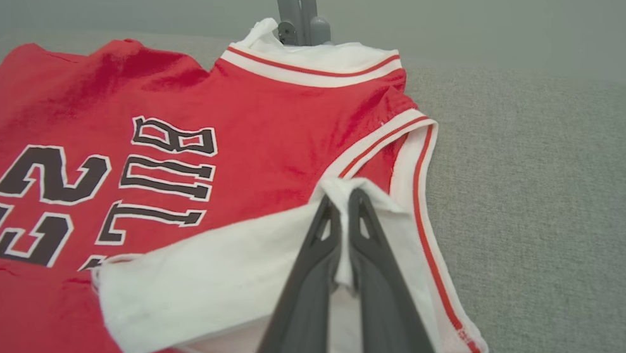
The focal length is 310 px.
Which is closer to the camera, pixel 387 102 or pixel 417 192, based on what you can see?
pixel 417 192

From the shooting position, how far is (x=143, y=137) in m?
0.218

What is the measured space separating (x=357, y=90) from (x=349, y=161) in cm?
7.1

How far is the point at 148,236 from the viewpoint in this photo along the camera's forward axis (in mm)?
181

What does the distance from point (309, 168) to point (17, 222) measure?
7.19 inches

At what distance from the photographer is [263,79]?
25.8 centimetres

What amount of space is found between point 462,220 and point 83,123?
279mm

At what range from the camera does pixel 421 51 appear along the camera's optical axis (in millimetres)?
576

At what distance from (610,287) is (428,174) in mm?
114

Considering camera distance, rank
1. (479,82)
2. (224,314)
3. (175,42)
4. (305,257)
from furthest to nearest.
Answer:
(175,42) → (479,82) → (224,314) → (305,257)

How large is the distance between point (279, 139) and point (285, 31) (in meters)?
0.475

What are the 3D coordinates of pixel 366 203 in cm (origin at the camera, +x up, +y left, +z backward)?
(-0.8, -1.6, -9.0)

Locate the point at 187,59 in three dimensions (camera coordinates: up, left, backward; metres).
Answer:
(0.098, 0.104, -0.266)

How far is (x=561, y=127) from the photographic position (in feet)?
0.740

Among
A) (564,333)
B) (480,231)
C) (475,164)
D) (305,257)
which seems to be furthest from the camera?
(475,164)

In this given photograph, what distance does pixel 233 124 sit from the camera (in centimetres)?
23.3

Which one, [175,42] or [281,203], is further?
[175,42]

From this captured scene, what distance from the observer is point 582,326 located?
0.472 feet

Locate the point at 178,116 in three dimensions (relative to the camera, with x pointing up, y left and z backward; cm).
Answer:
(4.4, 9.8, -23.6)

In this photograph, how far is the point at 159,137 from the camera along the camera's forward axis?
221mm

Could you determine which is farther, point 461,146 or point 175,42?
point 175,42

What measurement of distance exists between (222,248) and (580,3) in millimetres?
613

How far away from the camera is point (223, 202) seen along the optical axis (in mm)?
194
